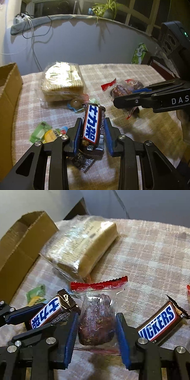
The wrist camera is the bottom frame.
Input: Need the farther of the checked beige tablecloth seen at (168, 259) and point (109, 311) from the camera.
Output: Probably the checked beige tablecloth seen at (168, 259).
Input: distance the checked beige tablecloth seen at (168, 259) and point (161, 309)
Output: About 3.1 inches apart.
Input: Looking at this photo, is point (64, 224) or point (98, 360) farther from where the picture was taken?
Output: Point (64, 224) is further.
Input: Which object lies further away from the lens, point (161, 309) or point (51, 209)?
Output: The farther one is point (51, 209).
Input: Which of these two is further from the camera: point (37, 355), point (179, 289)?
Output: Probably point (179, 289).
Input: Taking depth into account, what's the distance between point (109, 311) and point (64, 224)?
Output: It's about 11.1 inches.
